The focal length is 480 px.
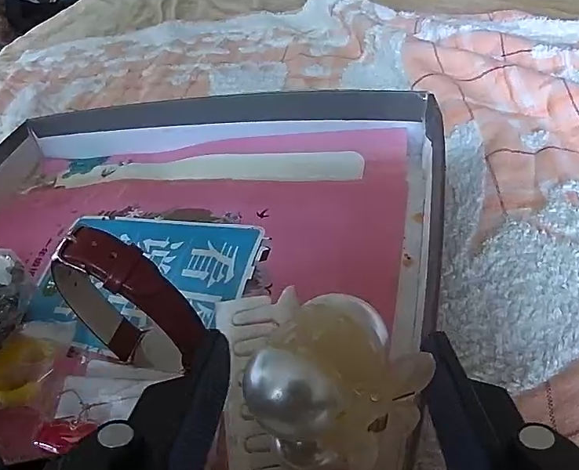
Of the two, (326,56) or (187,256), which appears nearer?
(187,256)

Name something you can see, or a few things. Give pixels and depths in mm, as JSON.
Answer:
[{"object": "pale hair clip", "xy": [314, 360], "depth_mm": 97}]

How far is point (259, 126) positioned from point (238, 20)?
0.30m

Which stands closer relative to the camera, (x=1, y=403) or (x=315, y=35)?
(x=1, y=403)

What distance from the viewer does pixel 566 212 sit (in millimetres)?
203

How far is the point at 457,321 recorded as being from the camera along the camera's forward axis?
7.01 inches

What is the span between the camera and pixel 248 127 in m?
0.29

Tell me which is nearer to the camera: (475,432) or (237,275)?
(475,432)

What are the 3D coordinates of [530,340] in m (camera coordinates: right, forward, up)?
(0.090, 0.162, -0.040)

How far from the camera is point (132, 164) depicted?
0.31 metres

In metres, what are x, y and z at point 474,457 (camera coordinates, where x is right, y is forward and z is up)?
(0.032, 0.075, -0.040)

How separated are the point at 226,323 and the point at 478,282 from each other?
0.10 m

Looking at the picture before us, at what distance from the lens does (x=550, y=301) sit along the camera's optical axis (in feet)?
0.56

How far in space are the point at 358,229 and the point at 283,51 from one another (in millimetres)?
256

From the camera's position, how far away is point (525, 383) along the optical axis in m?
0.15

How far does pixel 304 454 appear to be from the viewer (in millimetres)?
112

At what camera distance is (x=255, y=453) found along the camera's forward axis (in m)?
0.12

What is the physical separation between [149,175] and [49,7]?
6.277ft
